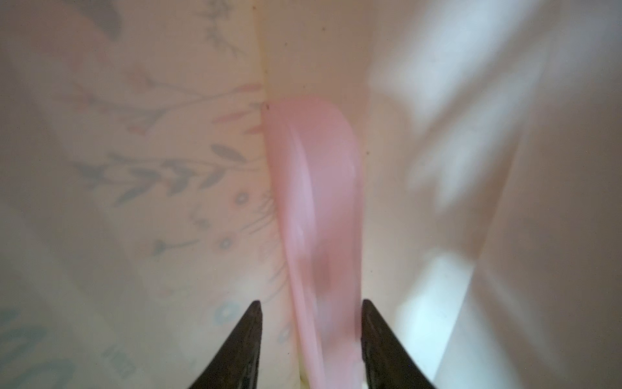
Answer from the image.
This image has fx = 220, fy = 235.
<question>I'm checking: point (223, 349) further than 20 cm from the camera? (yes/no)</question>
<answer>No</answer>
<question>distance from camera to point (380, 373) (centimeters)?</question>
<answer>Maybe 7.1 cm.</answer>
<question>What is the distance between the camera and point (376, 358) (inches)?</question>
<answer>Approximately 2.9 in.</answer>
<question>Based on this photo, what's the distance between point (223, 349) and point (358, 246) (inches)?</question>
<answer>My estimate is 3.7 in.</answer>
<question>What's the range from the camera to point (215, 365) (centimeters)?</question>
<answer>Roughly 6.2 cm from the viewpoint.</answer>
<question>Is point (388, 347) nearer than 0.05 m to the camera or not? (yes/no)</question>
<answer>No</answer>
